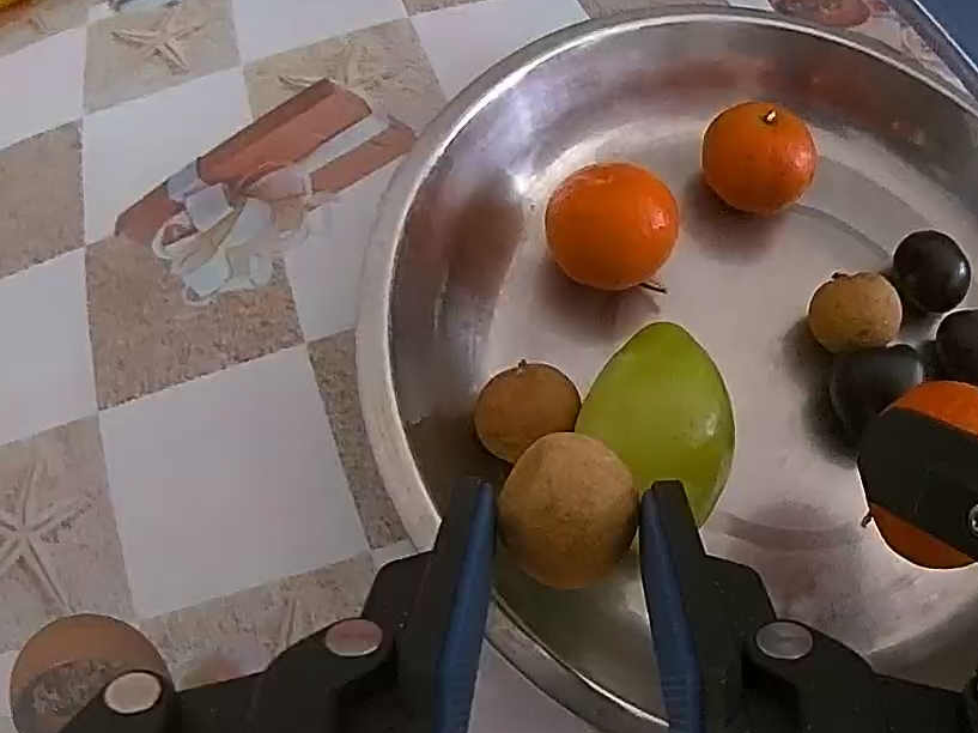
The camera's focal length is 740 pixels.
The Euclidean distance from the green fruit located at (661, 416) to the steel tray located at (427, 206) measures 81 mm.
The estimated width of the brown longan is 25 mm.
Measured from the camera, the farther of the steel tray and the brown longan is the steel tray.
